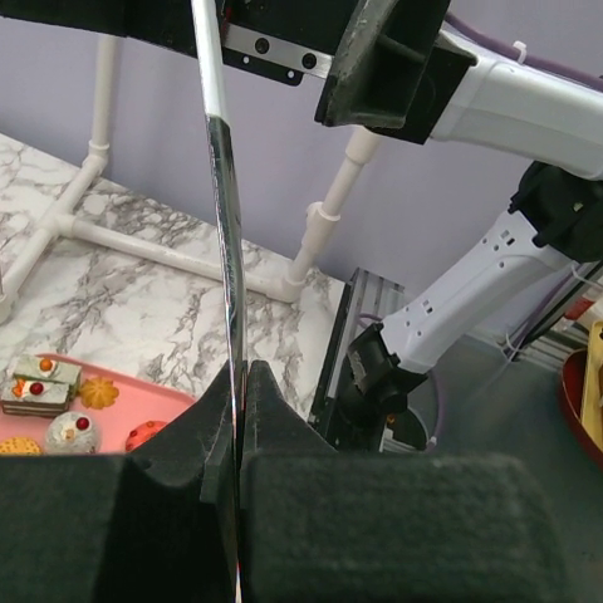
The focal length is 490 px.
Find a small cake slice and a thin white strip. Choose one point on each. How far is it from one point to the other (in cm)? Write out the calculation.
Small cake slice: pixel (33, 369), depth ≈ 53.0 cm
Thin white strip: pixel (206, 25), depth ≈ 11.5 cm
Gap in the image plane ≈ 27.6 cm
Depth gap = 53.0 − 11.5 = 41.5 cm
Distance = √(gap in the image plane² + depth gap²) = √(27.6² + 41.5²) = 49.8 cm
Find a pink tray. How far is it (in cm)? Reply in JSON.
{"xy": [142, 401], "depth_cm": 58.5}
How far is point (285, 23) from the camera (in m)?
0.191
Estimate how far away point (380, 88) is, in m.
0.167
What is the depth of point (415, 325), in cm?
53.0
